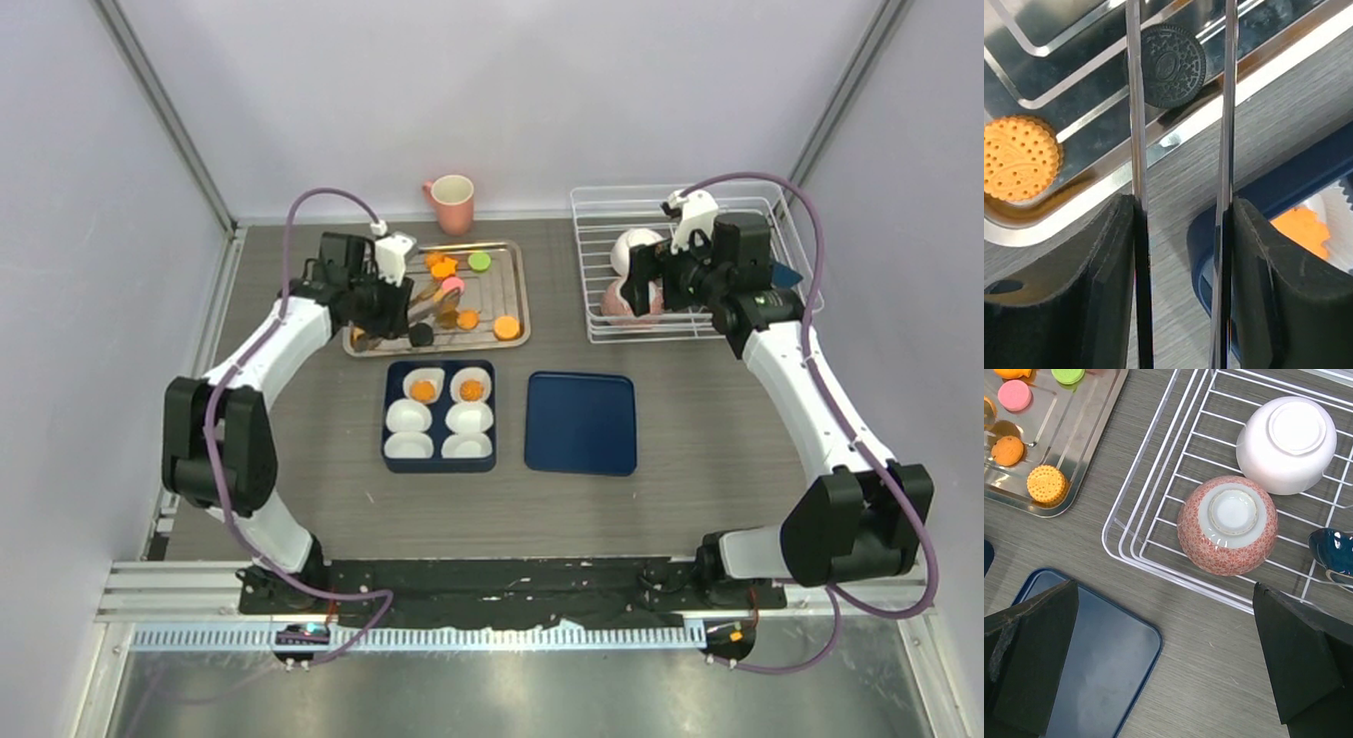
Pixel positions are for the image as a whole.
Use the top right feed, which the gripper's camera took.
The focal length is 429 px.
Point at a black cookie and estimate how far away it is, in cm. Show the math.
Position in the image: (1172, 66)
Edge pixels: (1173, 24), (1173, 108)
Size in the image = 108 - 24 = 84 px
Physical size ≈ 4.5 cm
Distance = focal length * physical size / size in the image = 429 * 4.5 / 84 = 23.0 cm
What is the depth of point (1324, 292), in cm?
6.6
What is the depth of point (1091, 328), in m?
0.076
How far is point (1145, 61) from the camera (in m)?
0.231
